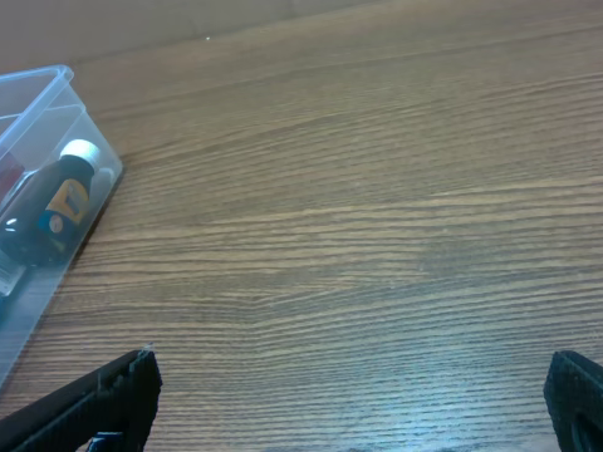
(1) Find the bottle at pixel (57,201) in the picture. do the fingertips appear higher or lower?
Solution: In the picture, the fingertips appear lower than the bottle at pixel (57,201).
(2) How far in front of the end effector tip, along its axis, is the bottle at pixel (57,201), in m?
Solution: It's 0.222 m.
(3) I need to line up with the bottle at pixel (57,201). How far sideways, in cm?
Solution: It comes to 22.9 cm to the left.
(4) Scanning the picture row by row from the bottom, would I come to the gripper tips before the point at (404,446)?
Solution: No.
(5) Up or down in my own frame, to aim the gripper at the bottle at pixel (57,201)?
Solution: Move down.
